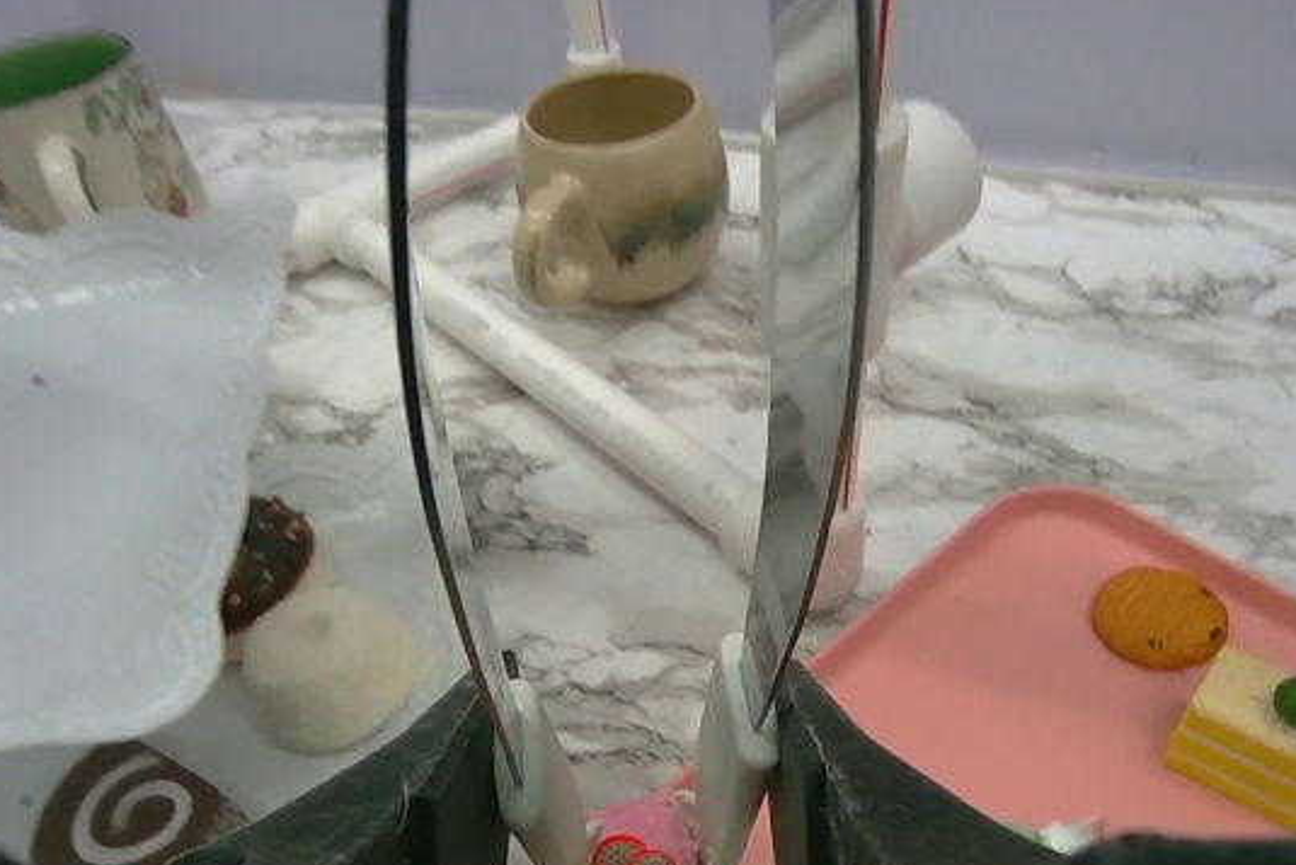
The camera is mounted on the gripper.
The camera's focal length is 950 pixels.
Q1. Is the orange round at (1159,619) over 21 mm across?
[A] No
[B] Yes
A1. B

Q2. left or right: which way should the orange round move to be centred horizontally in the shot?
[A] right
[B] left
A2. B

